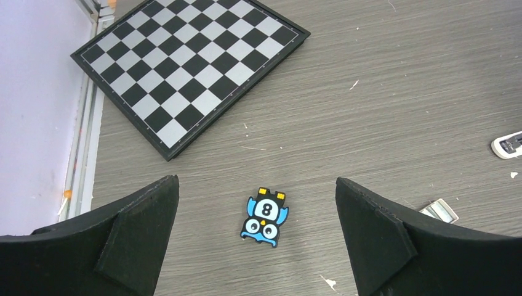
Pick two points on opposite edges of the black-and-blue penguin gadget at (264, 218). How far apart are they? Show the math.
Real span ≈ 6.3 cm
Endpoints: (257, 242), (272, 193)
Span in pixels = sqrt((272 - 257)^2 + (242 - 193)^2) = 51 px
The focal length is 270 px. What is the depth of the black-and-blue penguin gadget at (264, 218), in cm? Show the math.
Distance = focal length * real span / span in pixels = 270 * 6.3 / 51 = 33.4 cm
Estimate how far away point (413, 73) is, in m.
0.42
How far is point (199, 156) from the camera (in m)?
0.40
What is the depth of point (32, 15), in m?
0.43
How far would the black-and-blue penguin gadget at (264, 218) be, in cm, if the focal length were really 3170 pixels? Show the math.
Distance = focal length * real span / span in pixels = 3170 * 6.3 / 51 = 391.6 cm
